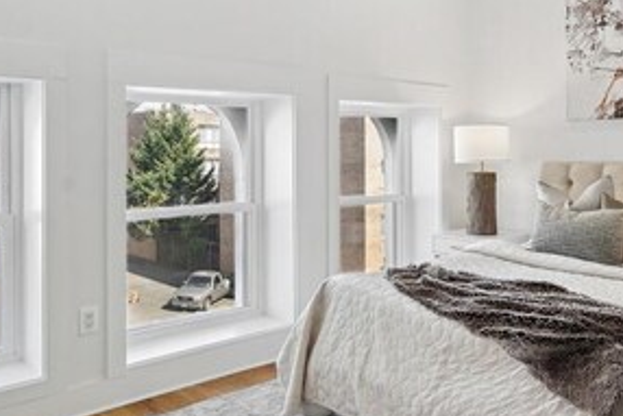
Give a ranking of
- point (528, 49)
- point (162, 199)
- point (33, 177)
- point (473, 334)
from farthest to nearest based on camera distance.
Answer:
point (528, 49), point (162, 199), point (33, 177), point (473, 334)

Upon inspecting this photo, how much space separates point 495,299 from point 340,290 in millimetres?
657

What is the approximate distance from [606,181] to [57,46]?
275 centimetres

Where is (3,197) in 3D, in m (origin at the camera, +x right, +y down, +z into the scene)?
(-1.33, -0.06, 2.93)

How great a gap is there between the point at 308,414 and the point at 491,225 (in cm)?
187

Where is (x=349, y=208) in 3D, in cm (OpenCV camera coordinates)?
(26, -1, 424)

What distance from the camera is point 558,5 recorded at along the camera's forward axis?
3969 millimetres

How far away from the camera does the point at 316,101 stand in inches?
142

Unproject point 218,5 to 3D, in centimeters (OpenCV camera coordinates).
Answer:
(-45, -102, 319)

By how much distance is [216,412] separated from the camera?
3.00 metres

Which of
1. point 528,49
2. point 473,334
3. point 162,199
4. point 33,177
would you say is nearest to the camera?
point 473,334

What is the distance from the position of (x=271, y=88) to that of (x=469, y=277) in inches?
57.4

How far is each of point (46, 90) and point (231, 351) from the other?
1602mm

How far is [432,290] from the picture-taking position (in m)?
2.53

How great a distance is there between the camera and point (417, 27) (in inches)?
164

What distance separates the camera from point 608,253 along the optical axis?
2.95 meters

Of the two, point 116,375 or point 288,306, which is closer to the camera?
point 116,375

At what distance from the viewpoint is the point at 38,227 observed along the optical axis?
2850 mm

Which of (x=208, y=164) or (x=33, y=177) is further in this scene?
(x=208, y=164)

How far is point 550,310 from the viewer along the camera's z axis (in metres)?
2.19

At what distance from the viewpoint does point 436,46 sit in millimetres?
4311

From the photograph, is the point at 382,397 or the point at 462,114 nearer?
the point at 382,397

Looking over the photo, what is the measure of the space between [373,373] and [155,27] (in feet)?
6.00
